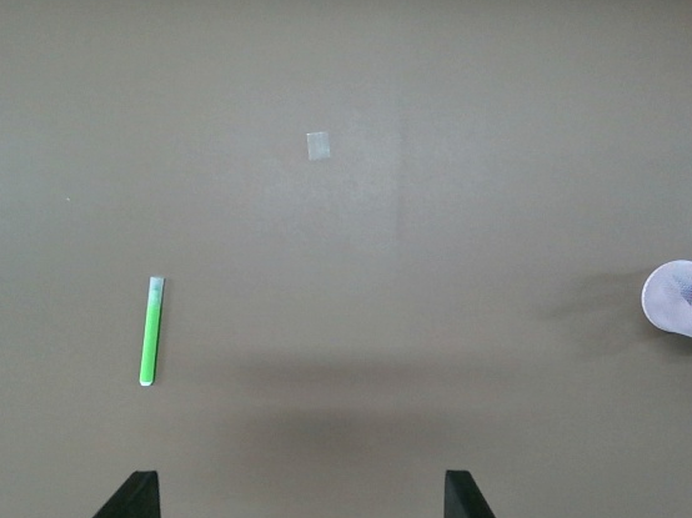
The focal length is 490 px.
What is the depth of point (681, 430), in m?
0.56
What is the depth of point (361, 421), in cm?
57.6
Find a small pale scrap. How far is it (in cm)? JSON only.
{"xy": [317, 140], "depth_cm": 54.4}
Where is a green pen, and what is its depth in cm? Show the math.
Position in the image: (156, 281)
Edge pixels: (146, 385), (158, 276)
Apparent size = √((158 − 146)² + (385 − 276)²) = 110 px
Real size ≈ 13.3 cm
Distance = focal length × real size / apparent size = 490 × 13.3 / 110 = 59.2 cm
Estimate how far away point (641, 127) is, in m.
0.52
